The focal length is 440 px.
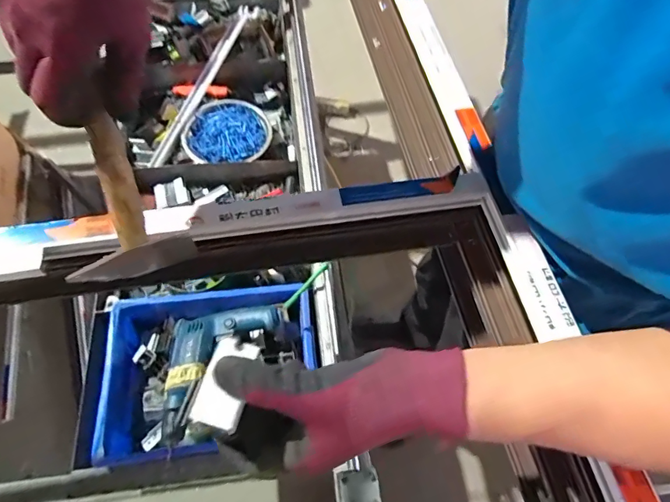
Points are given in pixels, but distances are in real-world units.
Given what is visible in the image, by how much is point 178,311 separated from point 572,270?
0.651m

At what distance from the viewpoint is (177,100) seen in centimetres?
115.9

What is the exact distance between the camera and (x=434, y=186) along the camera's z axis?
1.535 ft

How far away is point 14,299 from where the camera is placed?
446mm

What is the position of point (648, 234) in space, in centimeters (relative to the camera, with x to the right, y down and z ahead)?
(18.6, -1.0, 26.3)

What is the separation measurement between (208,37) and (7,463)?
124.2cm

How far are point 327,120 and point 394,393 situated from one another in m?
1.669

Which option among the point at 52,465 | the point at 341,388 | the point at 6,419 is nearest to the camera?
the point at 341,388

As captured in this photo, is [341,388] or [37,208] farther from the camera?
[37,208]

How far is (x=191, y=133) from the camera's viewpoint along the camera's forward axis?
1041mm

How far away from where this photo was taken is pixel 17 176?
65.92 inches

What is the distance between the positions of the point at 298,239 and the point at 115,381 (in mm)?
478

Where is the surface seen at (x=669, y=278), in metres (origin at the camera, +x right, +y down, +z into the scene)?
(0.206, 0.017, 0.273)

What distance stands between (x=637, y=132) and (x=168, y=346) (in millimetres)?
759

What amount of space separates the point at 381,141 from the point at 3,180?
143.8 centimetres

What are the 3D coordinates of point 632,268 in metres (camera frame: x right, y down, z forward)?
(0.198, 0.012, 0.295)

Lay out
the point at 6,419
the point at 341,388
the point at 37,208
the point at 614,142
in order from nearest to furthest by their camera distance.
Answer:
the point at 614,142 → the point at 341,388 → the point at 6,419 → the point at 37,208

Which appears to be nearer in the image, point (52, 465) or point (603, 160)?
point (603, 160)

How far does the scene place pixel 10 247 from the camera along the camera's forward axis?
0.405 meters

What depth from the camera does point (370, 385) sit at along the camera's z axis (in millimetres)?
294

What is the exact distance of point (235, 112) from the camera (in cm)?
109.2

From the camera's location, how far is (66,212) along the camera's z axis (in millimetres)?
1605
